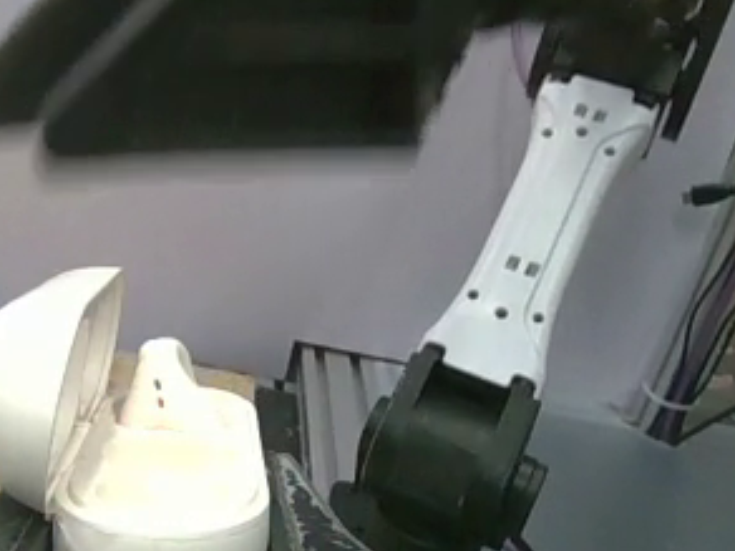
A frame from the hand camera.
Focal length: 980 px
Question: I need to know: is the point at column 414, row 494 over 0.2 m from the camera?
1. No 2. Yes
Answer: 2

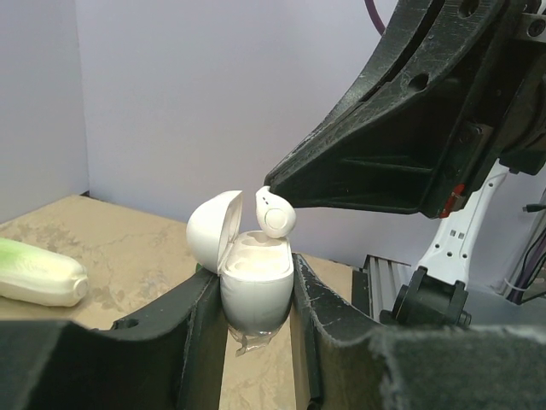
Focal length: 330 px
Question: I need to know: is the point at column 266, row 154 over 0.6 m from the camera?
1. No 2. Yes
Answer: 2

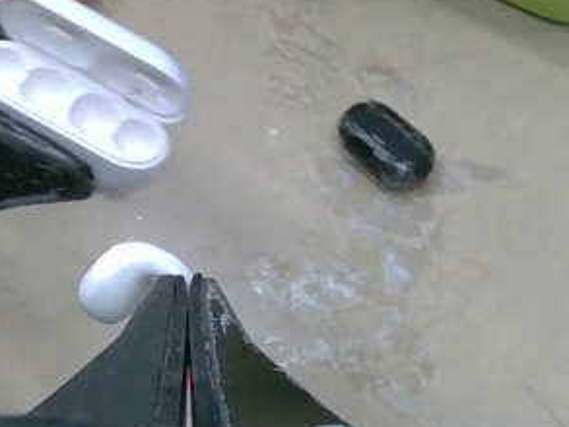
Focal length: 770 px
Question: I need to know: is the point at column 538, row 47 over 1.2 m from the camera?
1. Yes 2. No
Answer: 2

